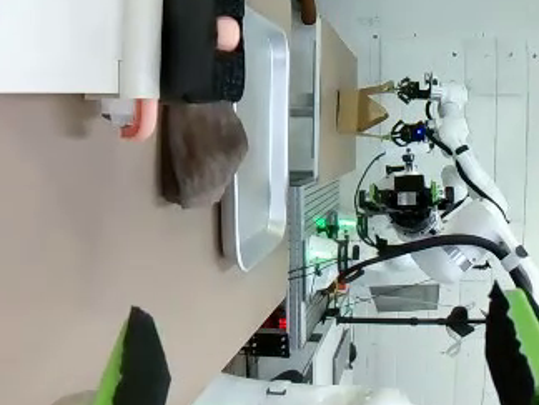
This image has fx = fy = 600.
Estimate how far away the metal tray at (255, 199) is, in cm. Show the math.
Real size ≈ 39.1 cm
Edge pixels: (249, 269), (267, 20)
Size in pixels = √((267 − 249)² + (269 − 20)²) = 250 px
Distance = focal length × real size / size in pixels = 600 × 39.1 / 250 = 93.8 cm
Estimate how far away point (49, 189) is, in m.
0.402
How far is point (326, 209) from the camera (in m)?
2.667
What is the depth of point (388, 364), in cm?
396.3
